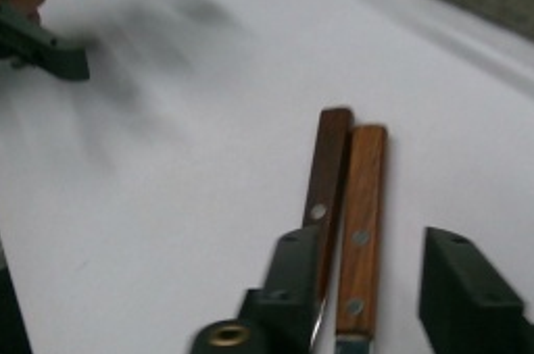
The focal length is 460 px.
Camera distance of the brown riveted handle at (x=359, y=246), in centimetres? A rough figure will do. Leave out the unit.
17
